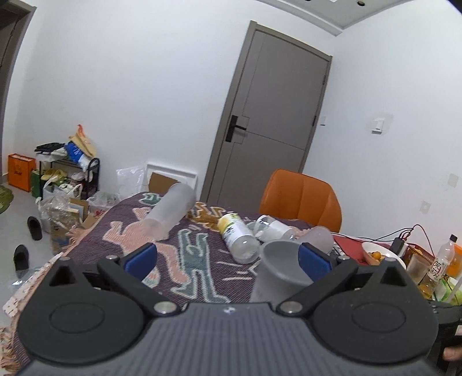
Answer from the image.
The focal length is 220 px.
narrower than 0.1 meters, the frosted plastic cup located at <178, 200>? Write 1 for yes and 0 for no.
1
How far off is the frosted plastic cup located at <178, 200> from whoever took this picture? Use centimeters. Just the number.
51.9
